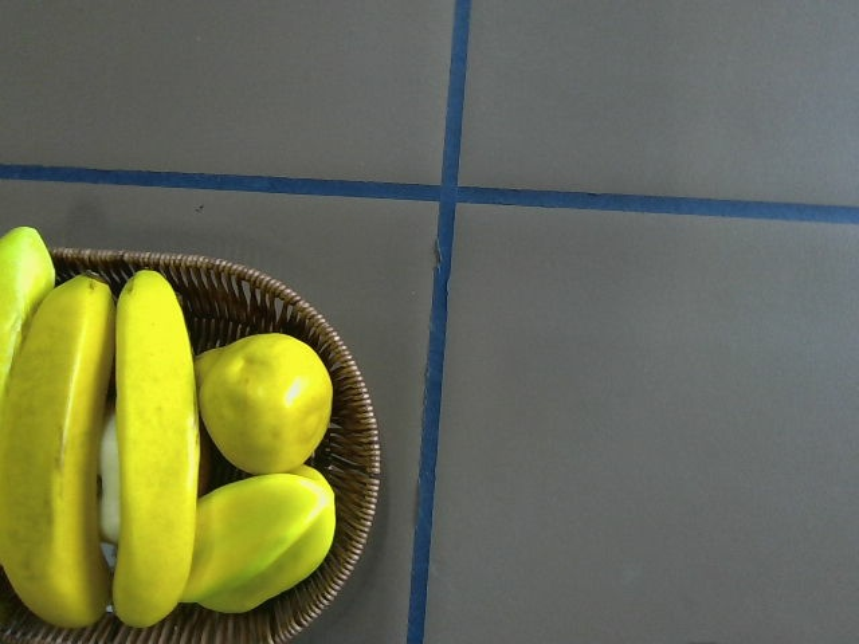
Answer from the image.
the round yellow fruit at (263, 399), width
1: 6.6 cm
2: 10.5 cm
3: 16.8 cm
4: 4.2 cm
1: 6.6 cm
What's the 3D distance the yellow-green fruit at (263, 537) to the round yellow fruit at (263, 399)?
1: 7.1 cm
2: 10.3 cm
1: 7.1 cm
